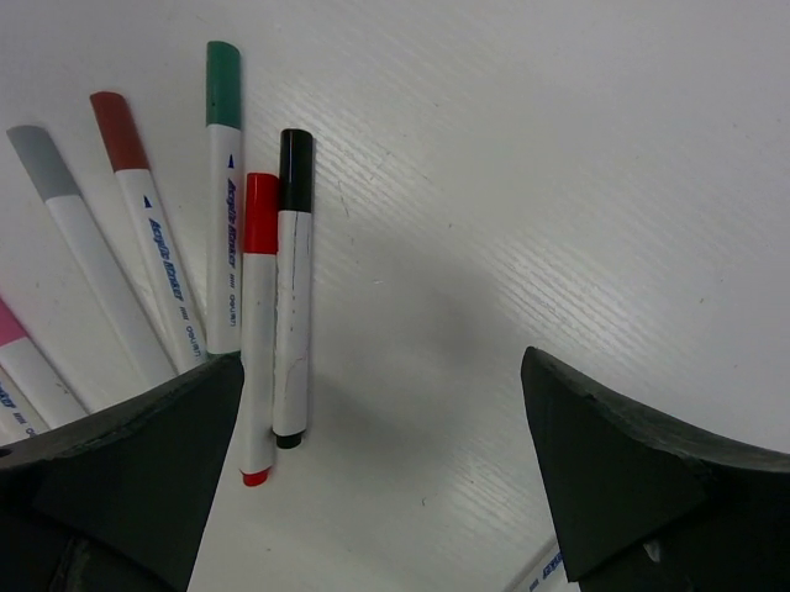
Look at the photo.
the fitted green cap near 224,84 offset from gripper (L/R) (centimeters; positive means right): -5.9
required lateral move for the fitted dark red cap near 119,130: left
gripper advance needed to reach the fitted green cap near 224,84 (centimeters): 9.6
